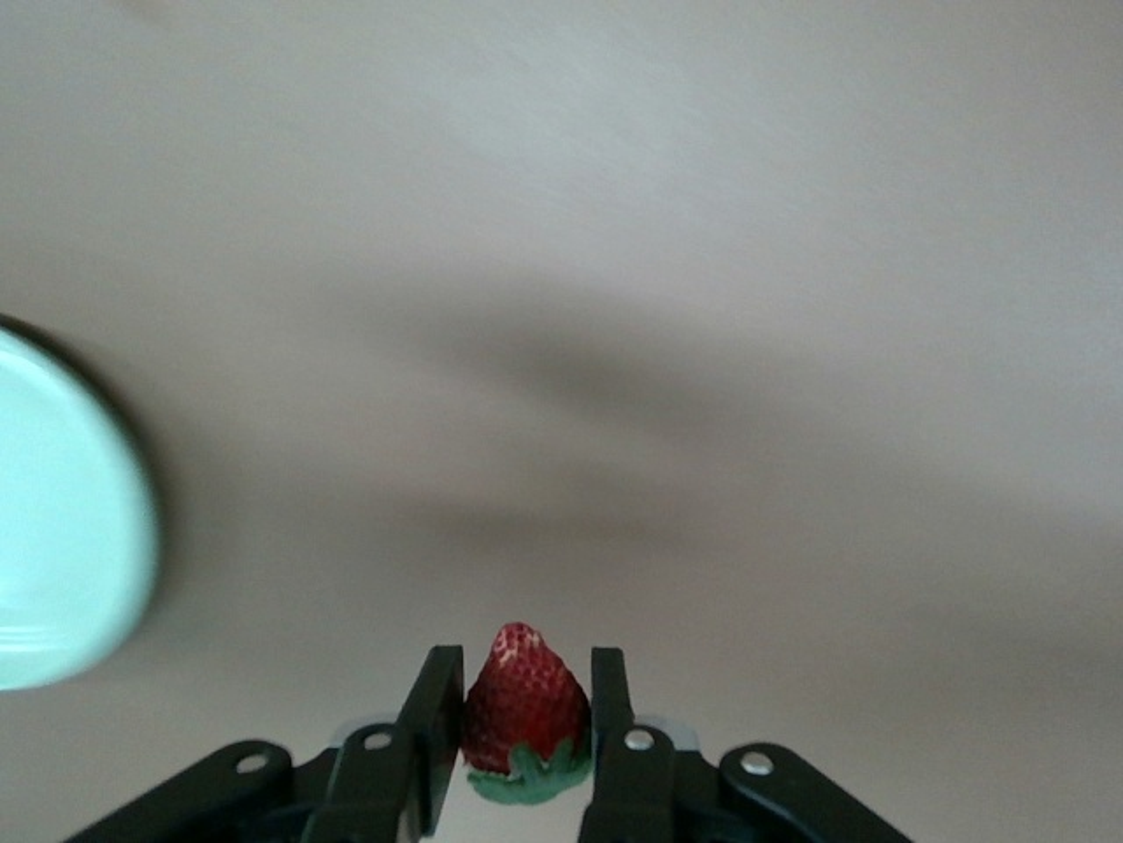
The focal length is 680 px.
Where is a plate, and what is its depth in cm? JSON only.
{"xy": [55, 510], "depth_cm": 33.4}
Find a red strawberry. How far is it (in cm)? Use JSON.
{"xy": [523, 701], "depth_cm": 14.9}
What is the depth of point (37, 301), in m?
0.309
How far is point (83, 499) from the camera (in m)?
0.330
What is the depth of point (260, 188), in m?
0.291
